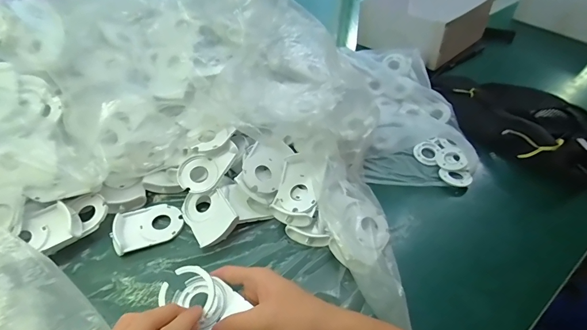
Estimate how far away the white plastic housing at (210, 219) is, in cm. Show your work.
Edges: (189, 192), (218, 242)
Real size ~ 7.3 cm
Size in the image = sqrt((218 - 189)**2 + (242 - 192)**2) = 58 px
Focal length ~ 340 px
Distance from the camera = focal length * real size / size in the image = 340 * 7.3 / 58 = 42.8 cm
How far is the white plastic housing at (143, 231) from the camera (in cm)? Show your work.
Edges: (110, 237), (181, 215)
Real size ~ 9.3 cm
Size in the image = sqrt((181 - 110)**2 + (237 - 215)**2) = 74 px
Distance from the camera = focal length * real size / size in the image = 340 * 9.3 / 74 = 42.7 cm
